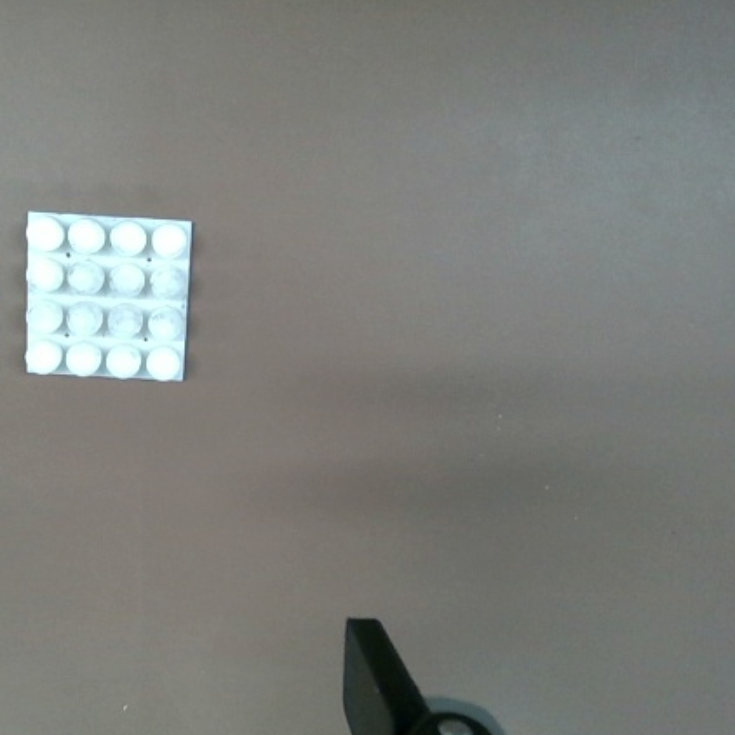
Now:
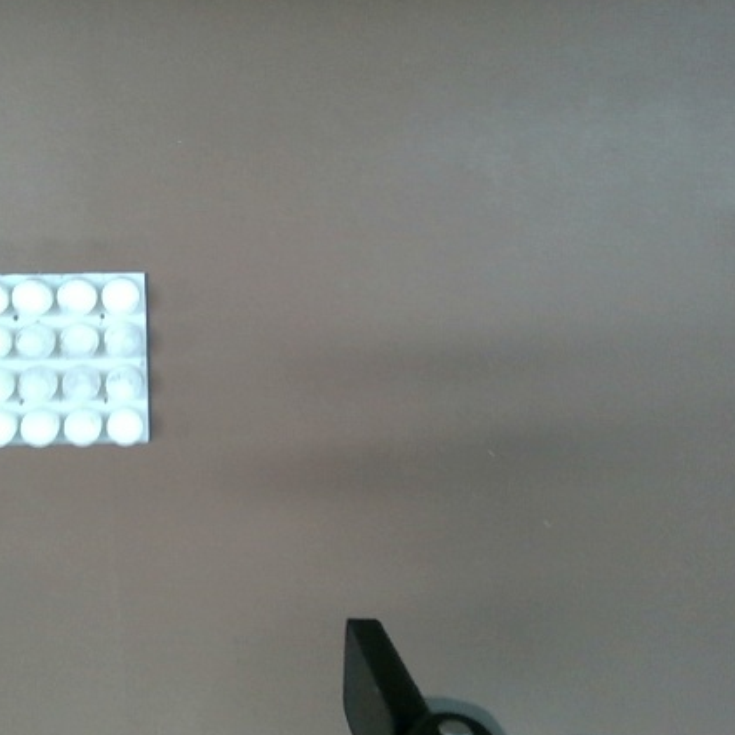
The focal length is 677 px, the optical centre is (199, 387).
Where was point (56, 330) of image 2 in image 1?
[106, 268]
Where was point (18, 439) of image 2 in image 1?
[62, 369]
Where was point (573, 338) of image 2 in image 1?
[585, 313]
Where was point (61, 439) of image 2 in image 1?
[102, 372]
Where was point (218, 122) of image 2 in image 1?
[271, 85]
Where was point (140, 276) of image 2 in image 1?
[187, 224]
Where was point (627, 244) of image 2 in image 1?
[642, 228]
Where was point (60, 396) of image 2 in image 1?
[104, 331]
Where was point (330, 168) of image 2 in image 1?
[371, 135]
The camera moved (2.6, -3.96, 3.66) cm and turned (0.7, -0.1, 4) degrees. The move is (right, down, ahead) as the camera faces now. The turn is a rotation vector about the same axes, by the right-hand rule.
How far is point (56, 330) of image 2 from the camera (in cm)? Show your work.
Same point in image 1: (106, 268)
Lens distortion: small
Corrected for the turn = (106, 268) rotated by (-0.7, 0.1, -4) degrees = (100, 283)
Disparity in y = 283 - 330 = -47 px
Pixels from centre = 283 - 387 = -104 px
Depth = (focal length * move down - pixels from centre * move ahead) / disparity = (677 * (-3.96) - (-104) * 3.66) / (-47) = (-2680.92 - (-380.64)) / (-47) = -2300.28 / (-47) = 48.9 cm
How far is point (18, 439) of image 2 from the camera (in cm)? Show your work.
Same point in image 1: (62, 369)
Lens distortion: small
Corrected for the turn = (62, 369) rotated by (-0.7, 0.1, -4) degrees = (63, 387)
Disparity in y = 387 - 439 = -52 px
Pixels from centre = 387 - 387 = 0 px
Depth = (focal length * move down - pixels from centre * move ahead) / disparity = (677 * (-3.96) - 0 * 3.66) / (-52) = (-2680.92 - 0) / (-52) = -2680.92 / (-52) = 51.6 cm
